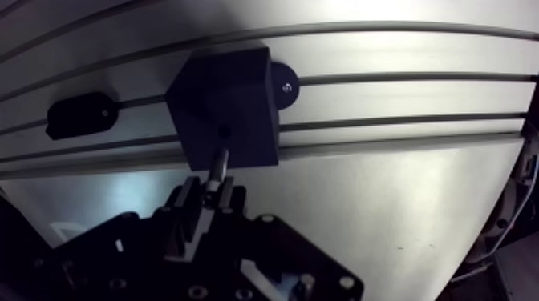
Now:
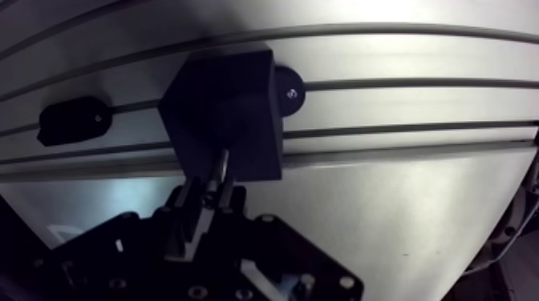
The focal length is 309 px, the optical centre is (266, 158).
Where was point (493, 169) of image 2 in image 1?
[481, 160]
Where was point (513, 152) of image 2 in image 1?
[500, 144]
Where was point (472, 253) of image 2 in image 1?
[466, 246]
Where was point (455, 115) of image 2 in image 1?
[441, 108]
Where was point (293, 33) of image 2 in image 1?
[288, 31]
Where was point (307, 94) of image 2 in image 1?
[301, 88]
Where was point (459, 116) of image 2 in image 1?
[446, 108]
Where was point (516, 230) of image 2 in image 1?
[508, 222]
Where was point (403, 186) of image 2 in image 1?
[395, 178]
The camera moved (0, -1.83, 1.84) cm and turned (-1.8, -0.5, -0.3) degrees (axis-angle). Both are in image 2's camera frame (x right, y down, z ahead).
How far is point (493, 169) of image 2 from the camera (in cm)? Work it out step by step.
In image 1: (481, 160)
Lens distortion: too large to triangulate
Depth ~ 28.4 cm
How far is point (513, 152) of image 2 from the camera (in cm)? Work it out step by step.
In image 1: (500, 144)
Lens distortion: too large to triangulate
Depth ~ 26.5 cm
